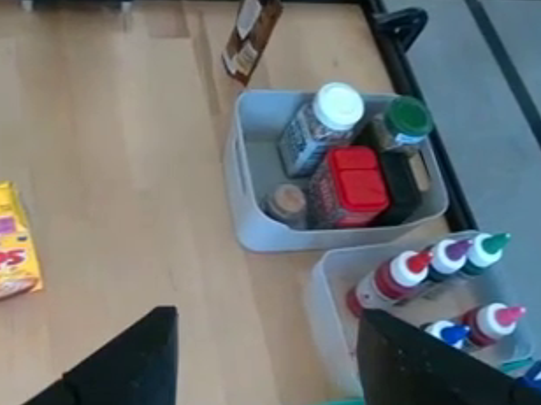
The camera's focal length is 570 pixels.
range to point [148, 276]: 509 mm
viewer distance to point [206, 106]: 617 mm
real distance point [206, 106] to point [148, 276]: 206 mm
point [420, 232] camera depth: 623 mm
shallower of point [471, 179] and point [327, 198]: Point [327, 198]
